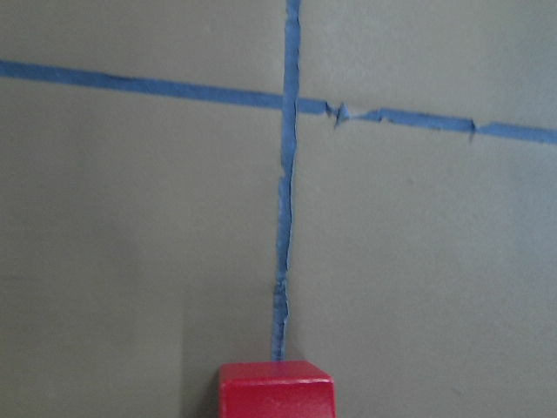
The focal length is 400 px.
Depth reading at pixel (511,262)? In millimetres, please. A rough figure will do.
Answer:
Around 259 mm.
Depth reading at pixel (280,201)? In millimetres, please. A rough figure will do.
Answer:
Around 241 mm.
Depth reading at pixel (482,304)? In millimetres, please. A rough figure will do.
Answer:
Around 251 mm.
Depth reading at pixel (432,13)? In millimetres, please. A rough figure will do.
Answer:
Around 285 mm.
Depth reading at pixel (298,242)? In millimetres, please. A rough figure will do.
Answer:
Around 239 mm.
